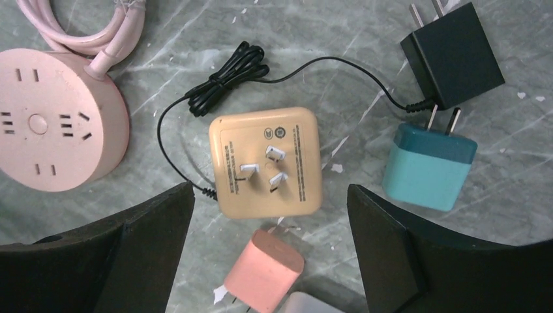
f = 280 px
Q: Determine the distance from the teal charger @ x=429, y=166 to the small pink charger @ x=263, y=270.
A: Somewhere around 12 centimetres.
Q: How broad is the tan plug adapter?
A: It measures about 6 centimetres.
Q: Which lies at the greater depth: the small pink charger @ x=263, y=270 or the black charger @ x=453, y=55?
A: The small pink charger is the farther one.
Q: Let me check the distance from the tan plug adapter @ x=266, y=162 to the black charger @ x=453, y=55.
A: I get 12 centimetres.
